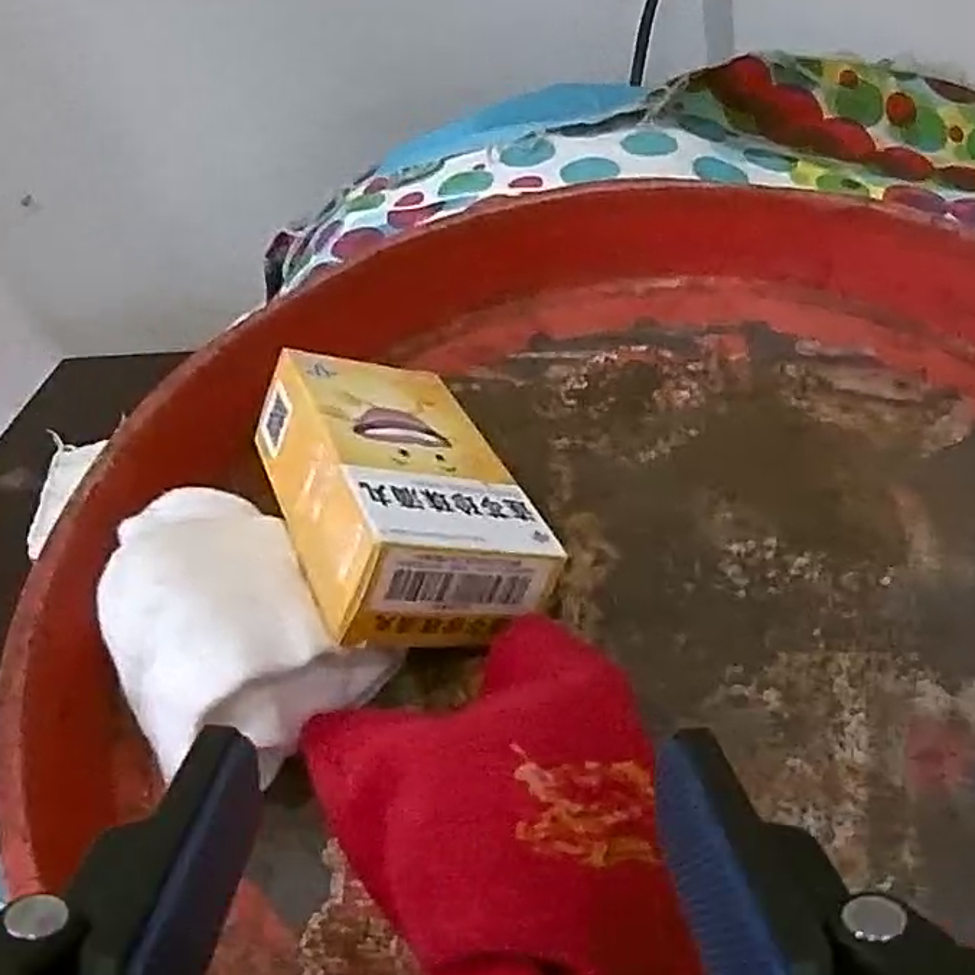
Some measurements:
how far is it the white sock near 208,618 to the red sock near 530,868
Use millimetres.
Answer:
94 millimetres.
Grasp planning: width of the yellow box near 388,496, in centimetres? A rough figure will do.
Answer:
6 centimetres.
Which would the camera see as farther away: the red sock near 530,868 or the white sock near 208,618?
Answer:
The white sock.
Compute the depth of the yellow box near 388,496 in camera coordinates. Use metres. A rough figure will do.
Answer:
0.20 metres.
